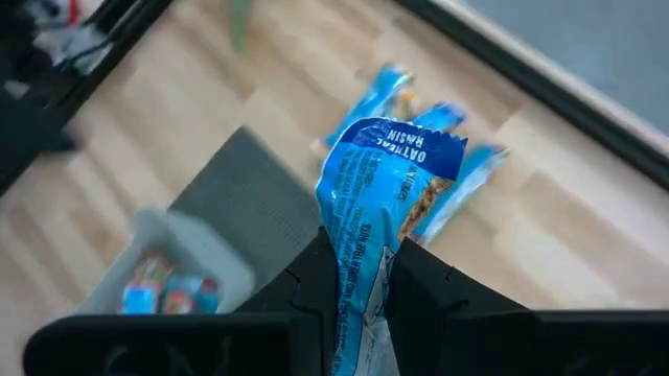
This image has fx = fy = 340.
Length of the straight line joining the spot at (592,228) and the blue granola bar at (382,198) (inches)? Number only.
13.1
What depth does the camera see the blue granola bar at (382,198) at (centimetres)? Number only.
8.1
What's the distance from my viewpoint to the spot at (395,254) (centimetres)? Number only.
8.5
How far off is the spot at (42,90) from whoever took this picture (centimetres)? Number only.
45.1
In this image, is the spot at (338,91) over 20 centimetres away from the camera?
yes
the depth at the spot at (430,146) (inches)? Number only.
3.5
